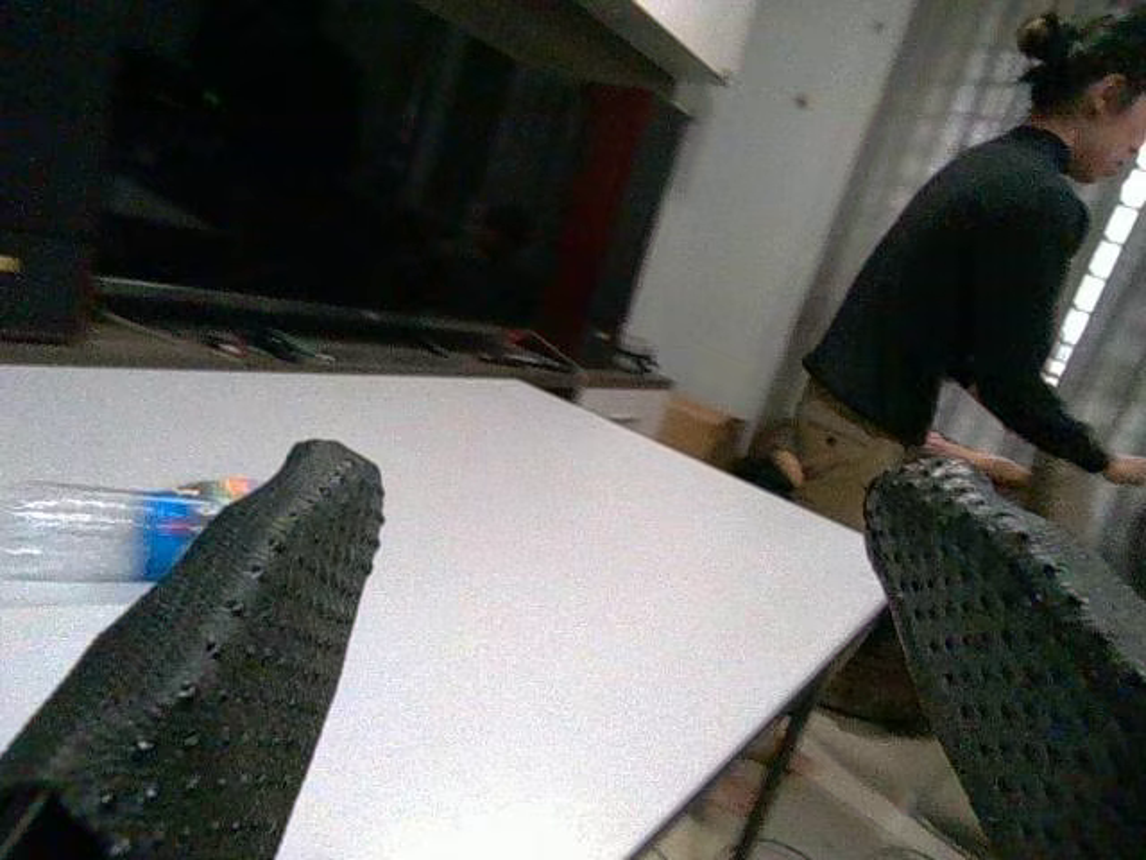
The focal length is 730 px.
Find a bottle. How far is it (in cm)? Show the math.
Pixel: (110, 534)
Endpoints: (124, 490), (126, 583)
Apparent size = √((126 - 124)² + (583 - 490)²) = 93 px
True size ≈ 5.1 cm
Distance from the camera = focal length · true size / apparent size = 730 · 5.1 / 93 = 40.0 cm
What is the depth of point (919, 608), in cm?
8.8
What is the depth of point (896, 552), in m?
0.094
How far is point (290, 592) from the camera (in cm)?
7.0
